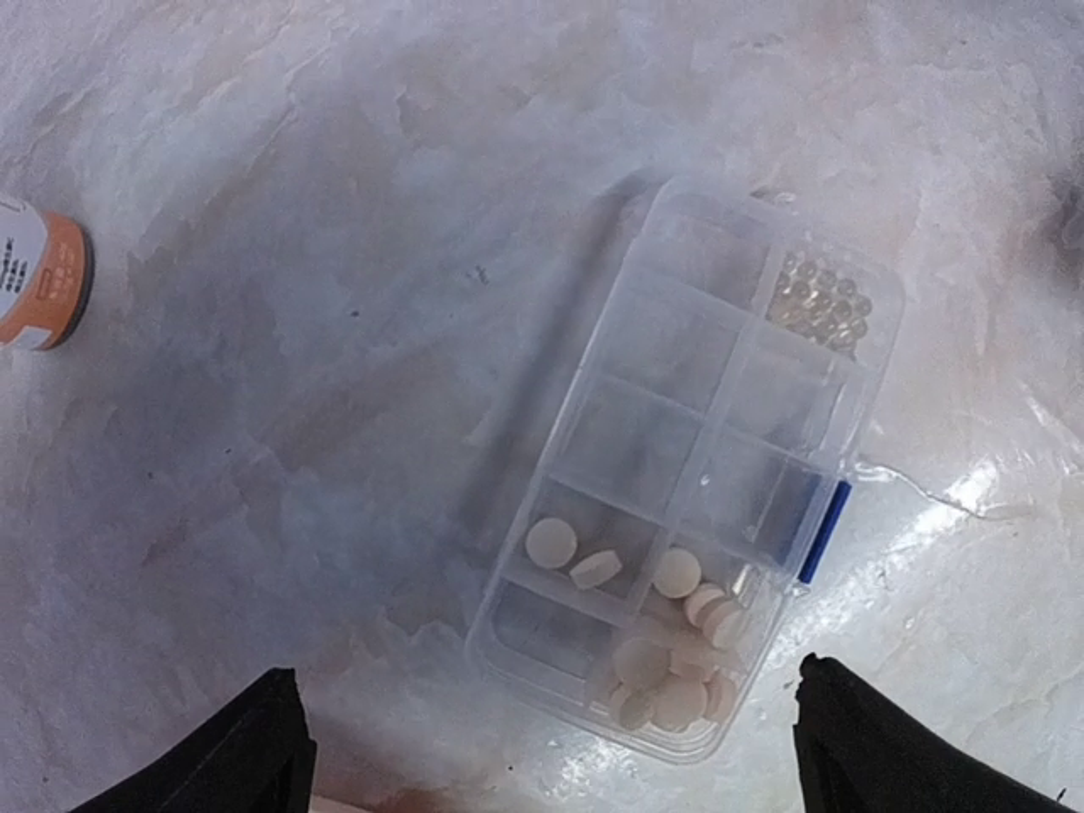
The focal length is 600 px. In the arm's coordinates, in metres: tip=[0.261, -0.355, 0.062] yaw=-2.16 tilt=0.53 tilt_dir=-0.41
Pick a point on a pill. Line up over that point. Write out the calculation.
Pill: pixel (551, 541)
Going straight down, the gripper lands at: (572, 617)
Offset right in the image ≈ -0.004 m
Offset up in the image ≈ 0.021 m
Image right, in the arm's axes = (cos(yaw), sin(yaw)) = (cos(-2.16), sin(-2.16)) = (-0.556, -0.831)
Image up, in the arm's axes = (-sin(yaw), cos(yaw)) = (0.831, -0.556)
Move = offset right × image right + offset up × image up = -0.004 × (-0.556, -0.831) + 0.021 × (0.831, -0.556) = (0.020, -0.008) m
Target = tip + move = (0.261, -0.355) + (0.020, -0.008) = (0.281, -0.363) m
Distance to move = √(0.020² + (-0.008)²) = 0.022 m
Lined up before the move (within 0.02 m)? 0.022 ≥ 0.02, so no
